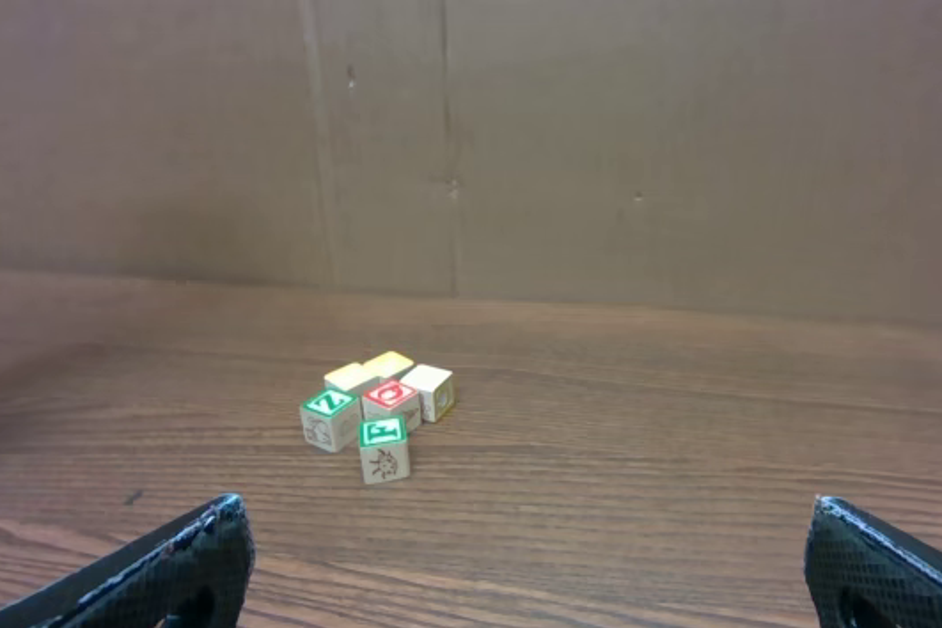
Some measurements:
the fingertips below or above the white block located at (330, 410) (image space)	below
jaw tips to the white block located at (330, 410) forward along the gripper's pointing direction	26.0 centimeters
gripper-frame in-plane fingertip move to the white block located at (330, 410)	13.6 centimeters left, 15.2 centimeters down
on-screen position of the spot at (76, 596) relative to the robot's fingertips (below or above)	below
